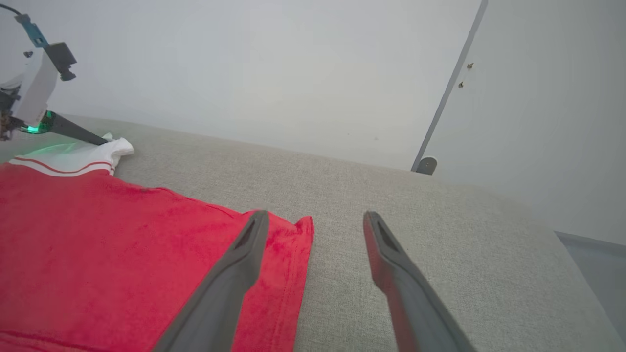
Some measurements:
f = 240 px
distance from camera to the point at (570, 207)	66 cm
estimated depth of the point at (161, 179)	30 cm
est. distance the point at (104, 288) to the point at (557, 67)	80 cm
the point at (291, 24) vs the point at (104, 288) farther	the point at (291, 24)
the point at (557, 67) camera range	47 cm
the point at (450, 79) or the point at (122, 129) in front	the point at (122, 129)
